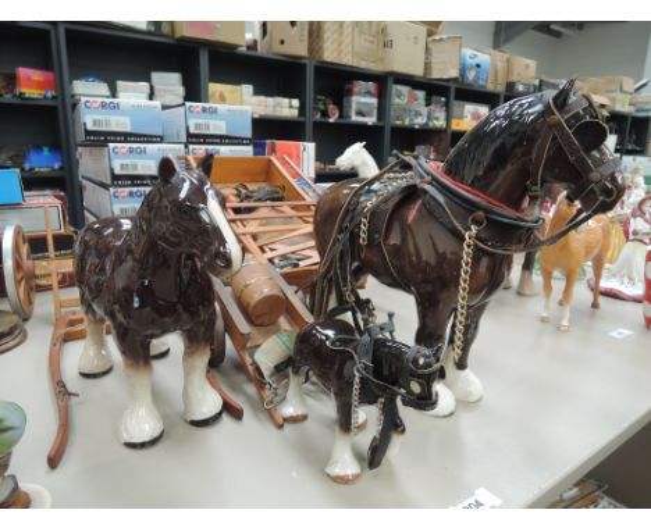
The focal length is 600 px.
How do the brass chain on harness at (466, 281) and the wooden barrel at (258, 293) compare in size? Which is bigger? The brass chain on harness, I'd say.
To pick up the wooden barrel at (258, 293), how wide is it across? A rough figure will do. Around 40 mm across.
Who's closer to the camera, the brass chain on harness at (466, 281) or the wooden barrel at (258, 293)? I'd say the brass chain on harness.
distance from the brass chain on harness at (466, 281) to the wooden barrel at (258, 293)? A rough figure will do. About 210 mm apart.
